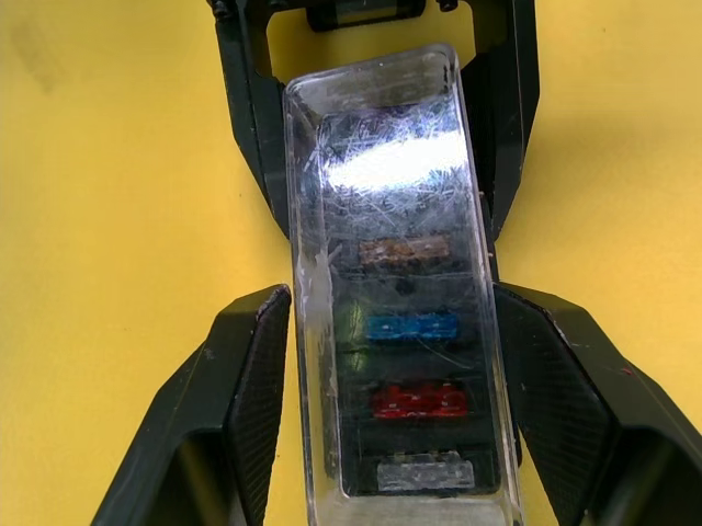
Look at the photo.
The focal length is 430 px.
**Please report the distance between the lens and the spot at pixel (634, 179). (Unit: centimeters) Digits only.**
11.8

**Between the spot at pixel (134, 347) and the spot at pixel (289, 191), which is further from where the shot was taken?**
spot at pixel (134, 347)

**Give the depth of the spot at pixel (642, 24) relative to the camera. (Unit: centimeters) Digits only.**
12.7

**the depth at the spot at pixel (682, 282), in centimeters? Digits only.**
11.3

